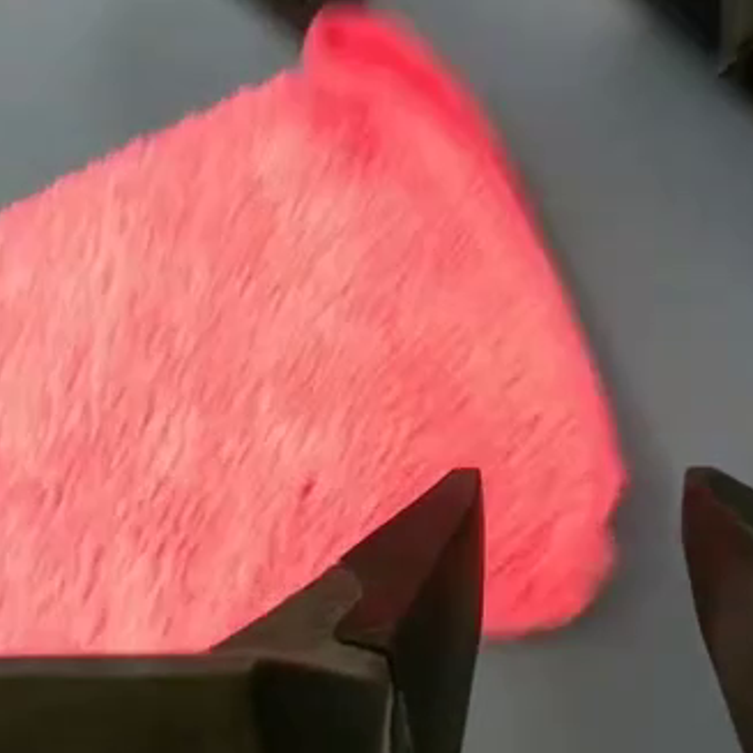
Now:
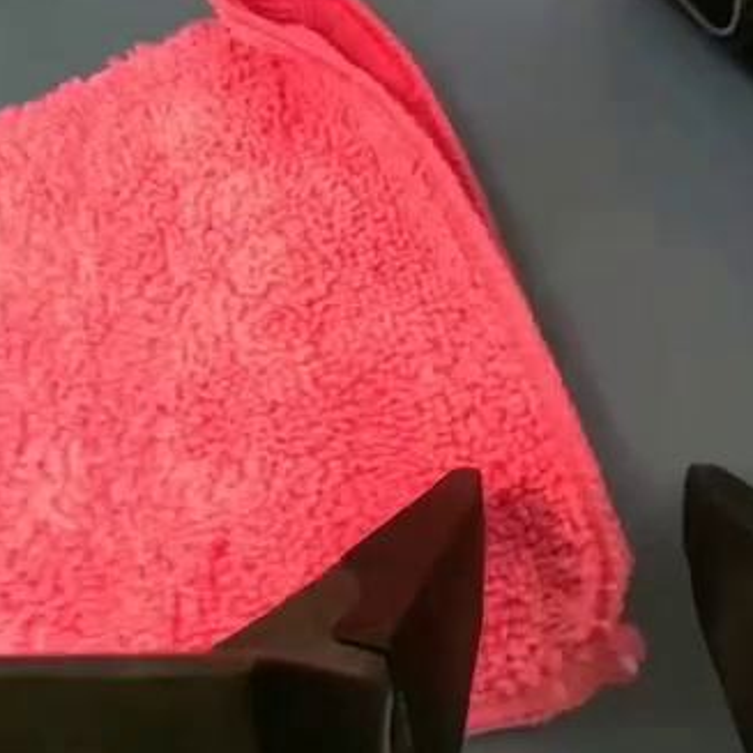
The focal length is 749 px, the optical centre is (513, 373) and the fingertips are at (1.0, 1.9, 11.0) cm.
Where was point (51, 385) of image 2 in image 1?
[171, 366]
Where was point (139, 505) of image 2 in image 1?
[243, 458]
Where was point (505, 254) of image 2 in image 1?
[545, 253]
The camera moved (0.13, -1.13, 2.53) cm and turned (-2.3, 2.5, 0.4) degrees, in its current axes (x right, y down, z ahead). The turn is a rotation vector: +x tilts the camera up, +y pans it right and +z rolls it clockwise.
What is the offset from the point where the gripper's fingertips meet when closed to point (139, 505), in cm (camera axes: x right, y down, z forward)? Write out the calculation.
Same point in image 1: (243, 458)
Lens distortion: small
Corrected for the turn = (243, 458) rotated by (2.3, -2.5, -0.4) degrees = (207, 431)
Disparity in y = 431 - 505 = -74 px
Pixels from centre = 431 - 373 = 58 px
Depth = (focal length * move down - pixels from centre * move ahead) / disparity = (749 * (-1.13) - 58 * 2.53) / (-74) = (-846.37 - 146.74) / (-74) = -993.11 / (-74) = 13.4 cm
Right of the camera = (x - centre x) * depth / focal length = (139 - 513) * 13.4 / 749 = -6.7 cm
Down from the camera = (y - centre y) * depth / focal length = (505 - 373) * 13.4 / 749 = 2.4 cm
Offset = (right, down, depth) - fingertips = (-6.7, 2.4, 13.4) - (1.0, 1.9, 11.0) = (-7.7, 0.5, 2.4) cm
Between the fingers? no
